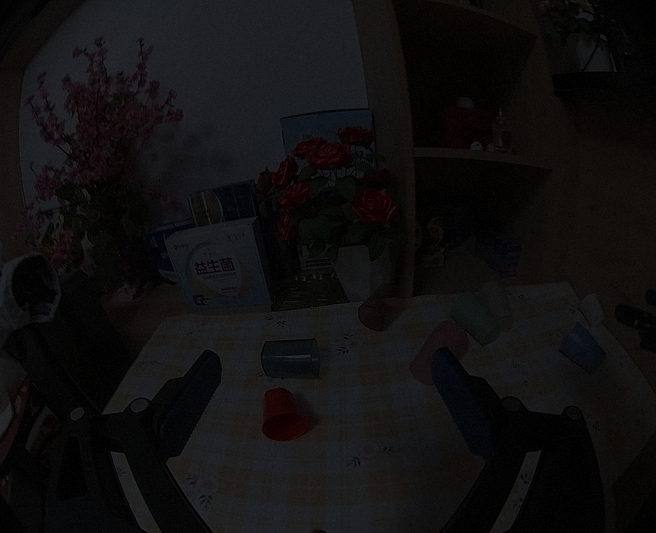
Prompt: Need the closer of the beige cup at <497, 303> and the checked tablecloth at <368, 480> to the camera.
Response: checked tablecloth

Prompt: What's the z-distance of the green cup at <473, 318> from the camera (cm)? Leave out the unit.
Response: 44.8

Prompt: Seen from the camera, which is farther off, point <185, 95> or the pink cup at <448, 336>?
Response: point <185, 95>

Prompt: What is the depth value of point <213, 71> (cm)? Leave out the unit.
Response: 65.0

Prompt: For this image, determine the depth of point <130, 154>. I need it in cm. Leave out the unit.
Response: 72.5

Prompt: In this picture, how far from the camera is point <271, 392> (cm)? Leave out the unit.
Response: 35.4

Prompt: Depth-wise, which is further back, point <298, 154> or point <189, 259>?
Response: point <189, 259>

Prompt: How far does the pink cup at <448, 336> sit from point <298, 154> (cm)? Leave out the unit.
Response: 43.5

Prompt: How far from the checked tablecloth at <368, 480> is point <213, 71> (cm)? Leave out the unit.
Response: 113.5

